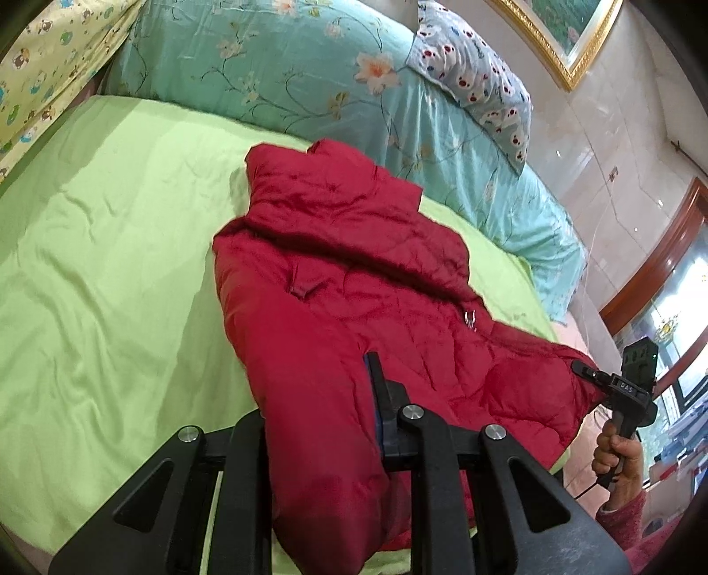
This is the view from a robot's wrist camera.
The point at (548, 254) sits 88.5 cm from the camera.
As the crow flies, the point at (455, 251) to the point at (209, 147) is 47.9 cm.
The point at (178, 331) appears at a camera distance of 21.3 cm.
